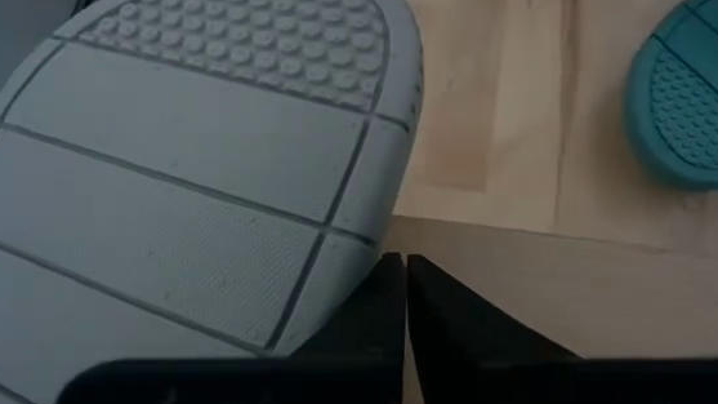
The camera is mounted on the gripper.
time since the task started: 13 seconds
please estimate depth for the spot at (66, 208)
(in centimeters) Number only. 9.3
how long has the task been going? it's been going for 13 seconds.
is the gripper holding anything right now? nothing that i can see
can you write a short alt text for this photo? a black gripper near pale grey and teal footwear over a wooden surface.
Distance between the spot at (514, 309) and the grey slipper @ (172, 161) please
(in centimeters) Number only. 10.7
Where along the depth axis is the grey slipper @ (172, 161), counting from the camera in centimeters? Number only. 9.2
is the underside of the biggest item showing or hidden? showing
